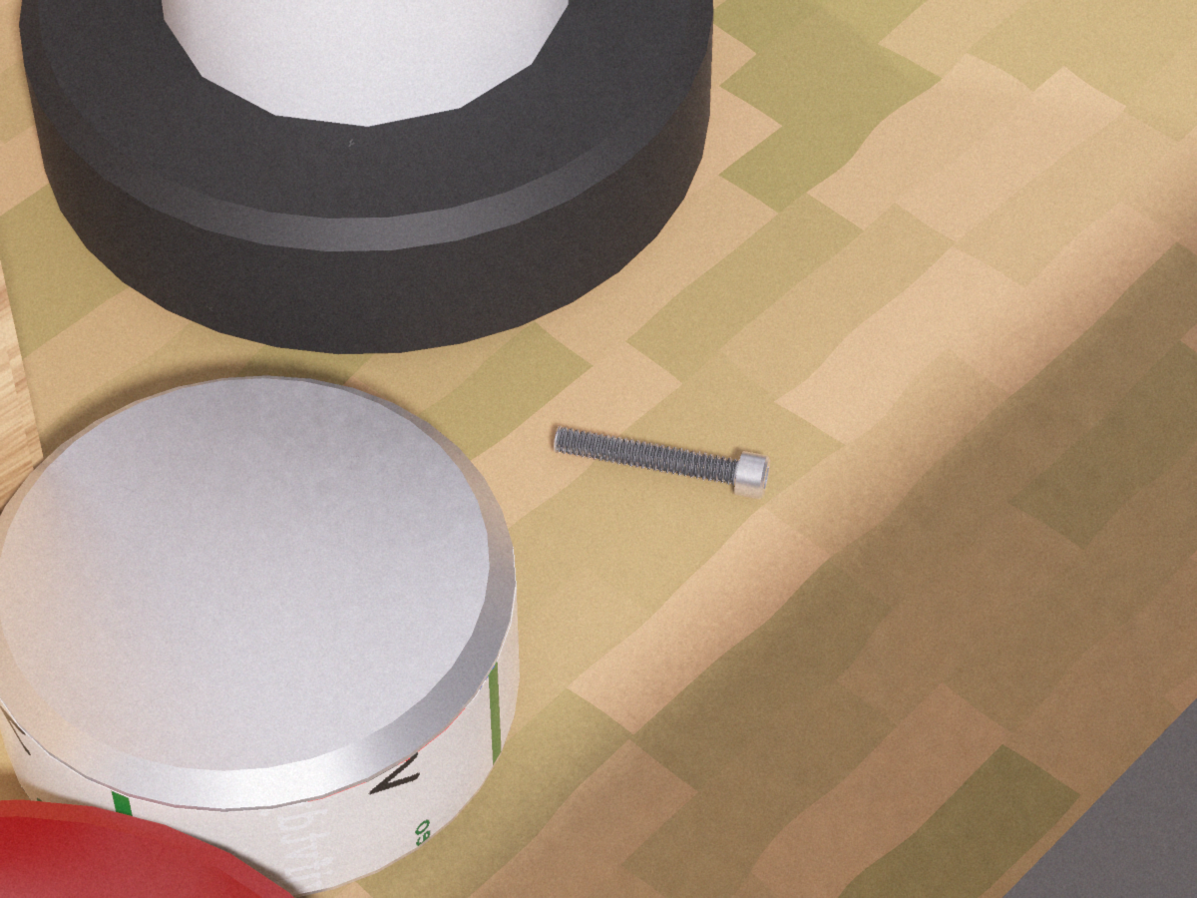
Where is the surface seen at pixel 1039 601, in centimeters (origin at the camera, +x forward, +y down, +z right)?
(53.4, 2.6, 7.5)

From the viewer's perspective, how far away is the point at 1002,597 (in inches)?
21.03

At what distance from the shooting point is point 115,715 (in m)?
0.477

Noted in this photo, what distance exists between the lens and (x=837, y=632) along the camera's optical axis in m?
0.530

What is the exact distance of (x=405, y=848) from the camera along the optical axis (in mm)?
495

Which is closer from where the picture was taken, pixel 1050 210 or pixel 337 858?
pixel 337 858

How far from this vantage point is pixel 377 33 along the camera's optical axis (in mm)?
540

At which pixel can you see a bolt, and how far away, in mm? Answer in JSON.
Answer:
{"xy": [669, 460], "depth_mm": 547}

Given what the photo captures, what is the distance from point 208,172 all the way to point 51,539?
3.26 inches

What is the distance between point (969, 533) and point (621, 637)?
0.209 feet

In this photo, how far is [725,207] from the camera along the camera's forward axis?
592 millimetres

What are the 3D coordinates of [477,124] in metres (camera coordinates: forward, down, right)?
(0.556, -0.057, -0.021)

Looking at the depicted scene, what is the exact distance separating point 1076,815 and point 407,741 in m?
0.111

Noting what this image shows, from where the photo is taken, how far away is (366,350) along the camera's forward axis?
0.563 m

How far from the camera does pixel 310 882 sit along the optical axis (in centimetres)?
49.0

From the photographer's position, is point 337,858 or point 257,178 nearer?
point 337,858

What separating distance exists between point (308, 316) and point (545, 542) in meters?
0.059

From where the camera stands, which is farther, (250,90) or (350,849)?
(250,90)
